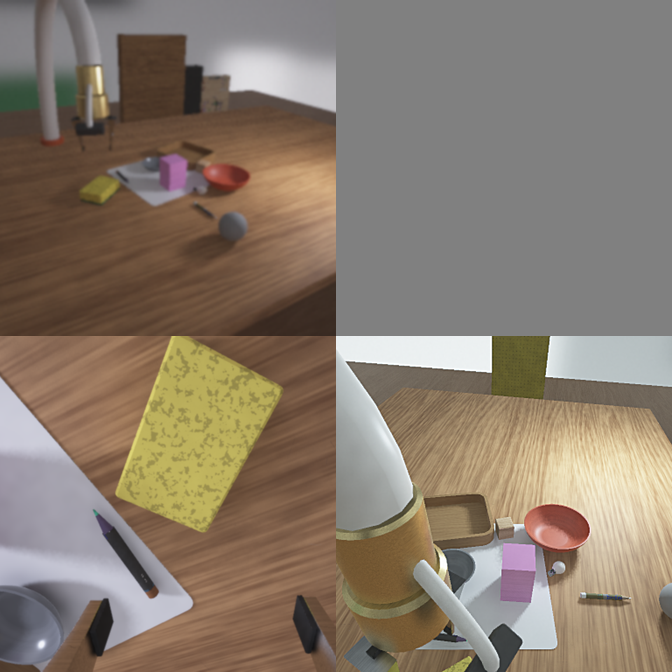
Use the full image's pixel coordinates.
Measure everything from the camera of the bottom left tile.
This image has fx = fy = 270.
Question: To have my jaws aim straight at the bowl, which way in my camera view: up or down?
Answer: Down, in the camera frame.

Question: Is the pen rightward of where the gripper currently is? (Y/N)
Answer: N.

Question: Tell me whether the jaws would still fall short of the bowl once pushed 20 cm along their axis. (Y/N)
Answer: N.

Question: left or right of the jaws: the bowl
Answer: Left, no doubt.

